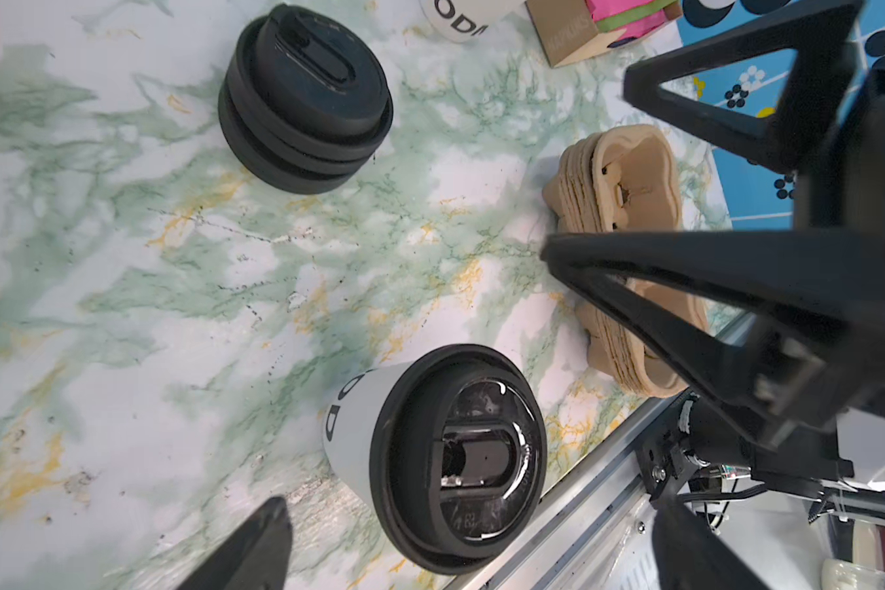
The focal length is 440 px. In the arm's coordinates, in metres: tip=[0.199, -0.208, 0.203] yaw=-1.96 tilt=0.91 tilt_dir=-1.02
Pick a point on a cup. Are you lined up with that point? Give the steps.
Cup: pixel (436, 432)
Going straight down, the gripper lands at: (255, 432)
Offset right in the picture ≈ 0.036 m
Offset up in the picture ≈ 0.008 m
Picture right, in the arm's axes = (cos(yaw), sin(yaw)) = (cos(-1.96), sin(-1.96)) = (-0.379, -0.925)
Picture up, in the arm's axes = (-sin(yaw), cos(yaw)) = (0.925, -0.379)
Move = offset right × picture right + offset up × picture up = 0.036 × (-0.379, -0.925) + 0.008 × (0.925, -0.379) = (-0.006, -0.036) m
Goal = tip + move = (0.199, -0.208) + (-0.006, -0.036) = (0.193, -0.244) m
Distance to move = √((-0.006)² + (-0.036)²) = 0.036 m
Lined up (within 0.02 m)? 0.036 ≥ 0.02, so no
